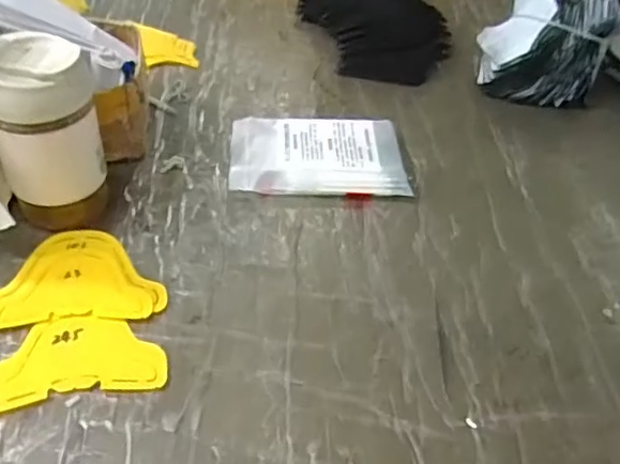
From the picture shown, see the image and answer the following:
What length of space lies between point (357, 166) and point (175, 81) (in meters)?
0.254

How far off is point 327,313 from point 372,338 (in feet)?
0.138

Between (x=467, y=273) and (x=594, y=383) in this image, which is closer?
(x=594, y=383)

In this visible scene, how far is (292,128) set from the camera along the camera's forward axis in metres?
0.637

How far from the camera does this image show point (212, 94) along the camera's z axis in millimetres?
710

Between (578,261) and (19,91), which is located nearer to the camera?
(19,91)

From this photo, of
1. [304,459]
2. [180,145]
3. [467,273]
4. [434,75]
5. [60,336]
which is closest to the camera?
[304,459]

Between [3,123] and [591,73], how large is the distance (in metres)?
0.600

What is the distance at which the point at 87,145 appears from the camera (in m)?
0.516

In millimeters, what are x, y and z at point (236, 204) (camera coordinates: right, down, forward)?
(-70, -26, 592)

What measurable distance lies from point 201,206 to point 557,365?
0.335 meters

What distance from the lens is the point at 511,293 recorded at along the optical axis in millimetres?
538

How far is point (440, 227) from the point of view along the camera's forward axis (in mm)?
590

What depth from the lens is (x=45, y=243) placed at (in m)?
0.536

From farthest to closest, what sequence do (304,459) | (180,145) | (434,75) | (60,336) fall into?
1. (434,75)
2. (180,145)
3. (60,336)
4. (304,459)

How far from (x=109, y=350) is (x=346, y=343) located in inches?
7.13

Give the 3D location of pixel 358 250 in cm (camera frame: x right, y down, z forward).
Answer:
(4.3, 1.7, 56.0)

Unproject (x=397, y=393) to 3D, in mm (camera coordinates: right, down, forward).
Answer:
(65, 120, 464)

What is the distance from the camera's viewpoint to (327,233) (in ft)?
1.883

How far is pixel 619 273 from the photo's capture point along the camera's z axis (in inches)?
22.13

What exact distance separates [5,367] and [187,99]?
14.12 inches

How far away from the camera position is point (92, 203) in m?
0.572

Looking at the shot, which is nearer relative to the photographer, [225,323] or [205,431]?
[205,431]
